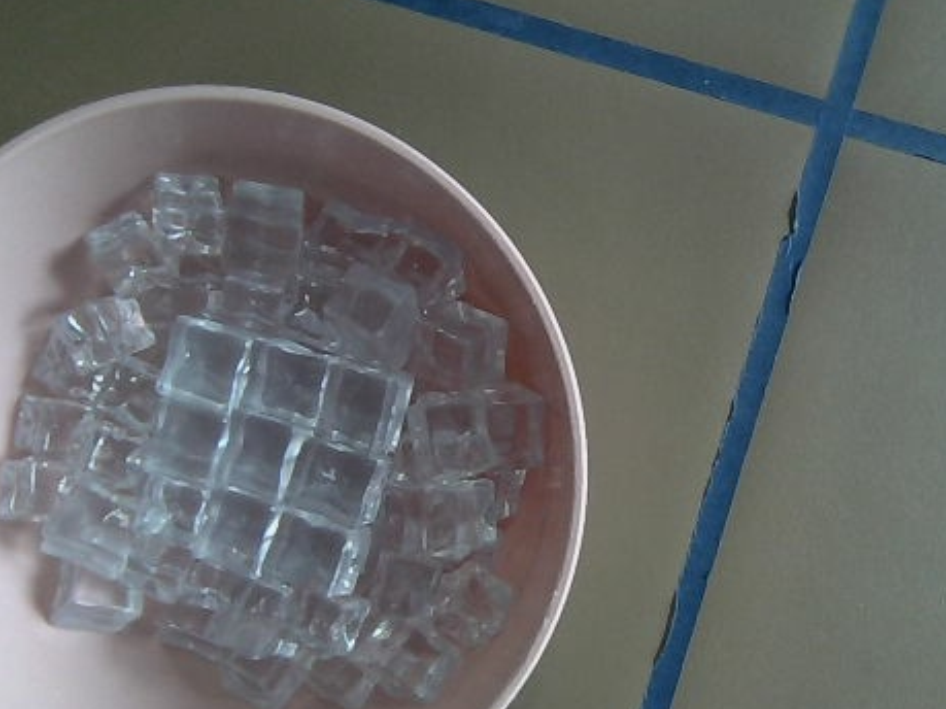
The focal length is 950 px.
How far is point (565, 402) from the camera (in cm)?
25.4
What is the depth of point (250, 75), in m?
0.34
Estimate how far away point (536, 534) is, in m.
0.30
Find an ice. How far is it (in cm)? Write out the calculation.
Position in the image: (93, 602)
Endpoints: (90, 630), (103, 578)
Apparent span = √((103 − 90)² + (630 − 578)²) = 54 px
Actual span ≈ 1.8 cm
Depth = focal length × actual span / apparent span = 950 × 1.8 / 54 = 31.7 cm
